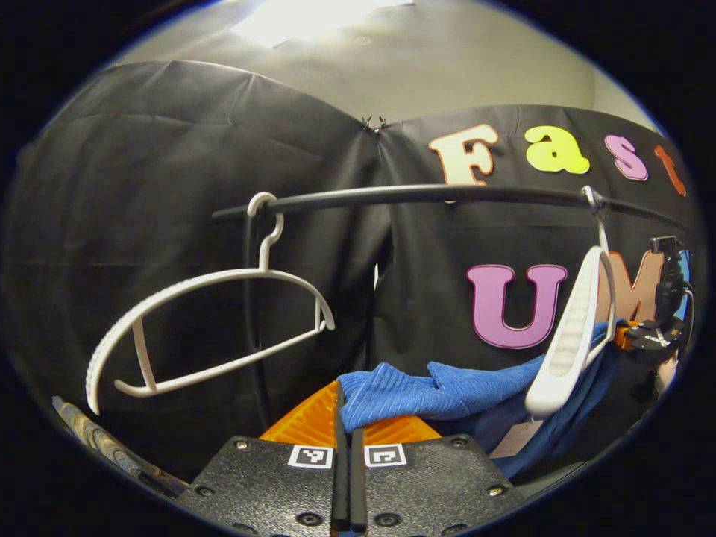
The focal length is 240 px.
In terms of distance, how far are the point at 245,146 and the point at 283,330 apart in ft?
1.942

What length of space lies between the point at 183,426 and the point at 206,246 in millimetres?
505

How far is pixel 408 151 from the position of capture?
1.039m

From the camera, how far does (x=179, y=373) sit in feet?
1.168

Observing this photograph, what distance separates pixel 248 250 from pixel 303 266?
44.2 cm

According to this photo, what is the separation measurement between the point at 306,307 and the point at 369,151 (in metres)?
0.951

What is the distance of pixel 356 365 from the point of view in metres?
0.835

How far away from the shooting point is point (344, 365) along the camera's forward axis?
2.551 feet

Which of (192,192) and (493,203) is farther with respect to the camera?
(493,203)

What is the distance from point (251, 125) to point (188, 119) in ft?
0.699

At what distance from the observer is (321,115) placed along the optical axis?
82.6 cm

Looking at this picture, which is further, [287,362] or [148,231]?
[287,362]

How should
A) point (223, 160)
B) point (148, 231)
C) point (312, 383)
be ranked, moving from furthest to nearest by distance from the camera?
point (312, 383) → point (223, 160) → point (148, 231)

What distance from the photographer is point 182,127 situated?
36.6 cm

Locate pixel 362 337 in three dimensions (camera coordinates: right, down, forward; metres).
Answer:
(0.017, 0.300, 0.879)

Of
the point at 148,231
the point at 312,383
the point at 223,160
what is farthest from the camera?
the point at 312,383

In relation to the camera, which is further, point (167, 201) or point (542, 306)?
point (542, 306)

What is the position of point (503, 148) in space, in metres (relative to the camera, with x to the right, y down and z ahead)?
(0.573, -0.536, 0.693)

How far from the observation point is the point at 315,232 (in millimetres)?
736

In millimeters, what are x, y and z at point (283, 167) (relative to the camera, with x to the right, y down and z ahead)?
(-222, -350, 641)

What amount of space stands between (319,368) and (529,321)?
679 mm

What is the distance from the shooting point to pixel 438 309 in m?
0.799

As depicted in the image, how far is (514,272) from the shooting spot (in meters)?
0.631
